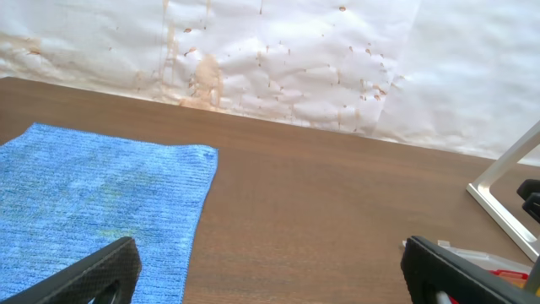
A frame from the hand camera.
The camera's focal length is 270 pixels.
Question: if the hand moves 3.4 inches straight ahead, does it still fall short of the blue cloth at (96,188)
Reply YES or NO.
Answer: YES

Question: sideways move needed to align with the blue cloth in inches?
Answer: For the blue cloth: 8.8 inches to the left.

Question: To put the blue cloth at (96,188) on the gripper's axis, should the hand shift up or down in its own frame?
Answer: It's down.

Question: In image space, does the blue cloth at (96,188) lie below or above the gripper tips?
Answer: In the picture, the blue cloth at (96,188) is above the gripper tips.

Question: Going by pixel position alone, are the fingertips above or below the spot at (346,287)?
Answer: The fingertips appear above the spot at (346,287) in the 2D image.

